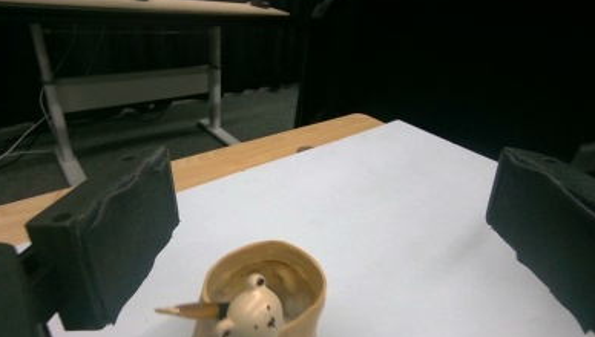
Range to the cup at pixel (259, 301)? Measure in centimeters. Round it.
Around 16 centimeters.

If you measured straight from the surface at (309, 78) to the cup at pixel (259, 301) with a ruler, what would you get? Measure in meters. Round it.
Around 1.47 meters.

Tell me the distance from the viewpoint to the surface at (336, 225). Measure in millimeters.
Around 380 millimeters.

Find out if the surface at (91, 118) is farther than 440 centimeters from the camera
No.

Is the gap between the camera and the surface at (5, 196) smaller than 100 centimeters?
No.

